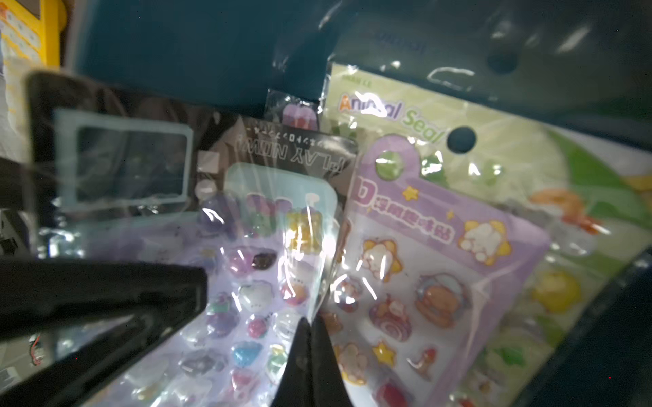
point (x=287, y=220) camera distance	3.7 in
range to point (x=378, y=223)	3.3 in
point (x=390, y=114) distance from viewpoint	3.1 in
